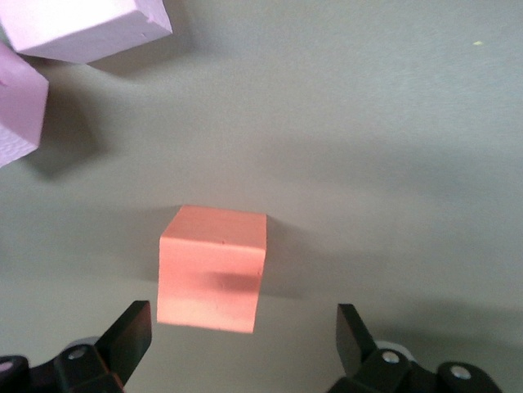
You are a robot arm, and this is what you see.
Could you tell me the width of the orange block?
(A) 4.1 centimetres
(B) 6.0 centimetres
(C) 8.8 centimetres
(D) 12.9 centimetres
(B)
